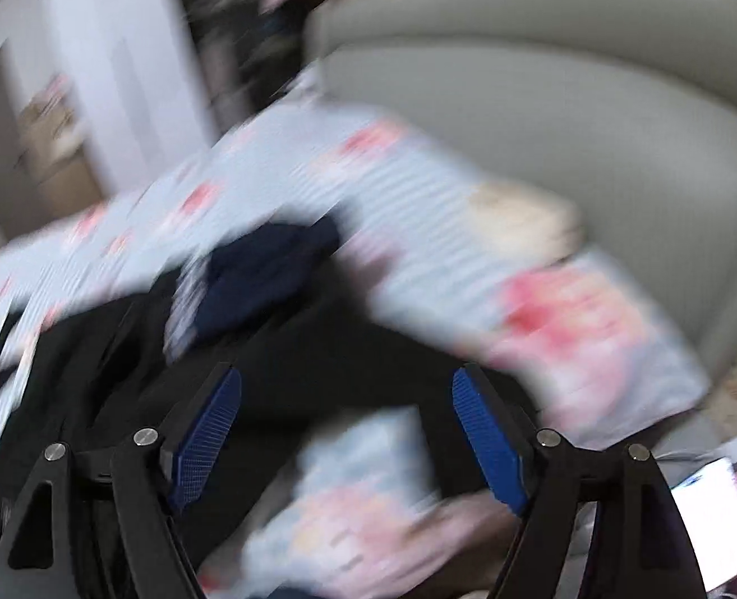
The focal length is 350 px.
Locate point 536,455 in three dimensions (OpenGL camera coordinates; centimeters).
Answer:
(4.2, -3.9, -7.3)

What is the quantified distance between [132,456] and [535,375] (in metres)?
0.29

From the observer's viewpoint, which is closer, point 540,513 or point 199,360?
point 540,513

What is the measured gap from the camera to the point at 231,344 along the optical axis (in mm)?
353

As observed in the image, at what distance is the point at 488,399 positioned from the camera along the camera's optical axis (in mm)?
95

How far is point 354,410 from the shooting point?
30.1 centimetres

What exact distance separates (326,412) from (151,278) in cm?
58.9

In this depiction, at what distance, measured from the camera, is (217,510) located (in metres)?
0.29

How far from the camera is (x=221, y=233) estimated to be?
0.68 m

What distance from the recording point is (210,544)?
272 millimetres

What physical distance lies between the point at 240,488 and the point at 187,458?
29.9cm

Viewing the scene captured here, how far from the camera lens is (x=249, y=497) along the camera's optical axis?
300mm

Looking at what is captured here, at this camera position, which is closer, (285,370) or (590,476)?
(590,476)

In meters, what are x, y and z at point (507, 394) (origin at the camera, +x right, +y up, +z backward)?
(0.115, -0.079, -0.262)

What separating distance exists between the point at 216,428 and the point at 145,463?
27 mm

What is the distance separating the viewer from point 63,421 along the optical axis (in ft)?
1.25

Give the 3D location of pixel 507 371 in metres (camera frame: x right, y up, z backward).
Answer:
(0.121, -0.064, -0.280)

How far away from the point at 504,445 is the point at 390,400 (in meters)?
0.22

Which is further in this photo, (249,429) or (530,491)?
(249,429)

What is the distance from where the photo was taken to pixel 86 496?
0.174 ft

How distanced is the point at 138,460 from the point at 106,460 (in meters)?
0.01
